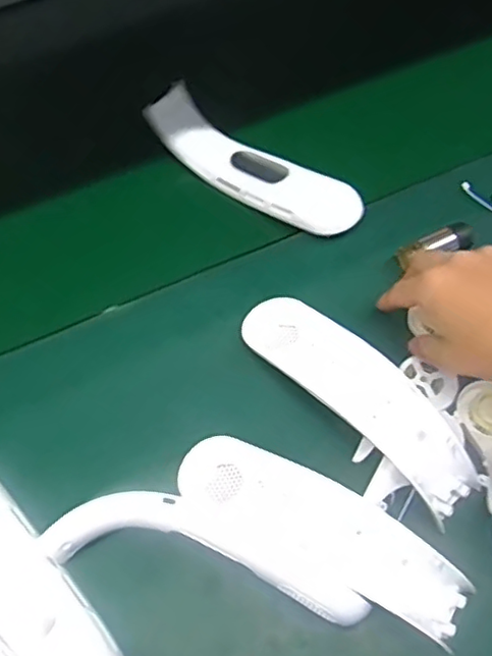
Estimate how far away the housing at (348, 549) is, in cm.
40.3
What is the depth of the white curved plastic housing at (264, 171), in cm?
53.1
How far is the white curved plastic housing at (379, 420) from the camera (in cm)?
44.1
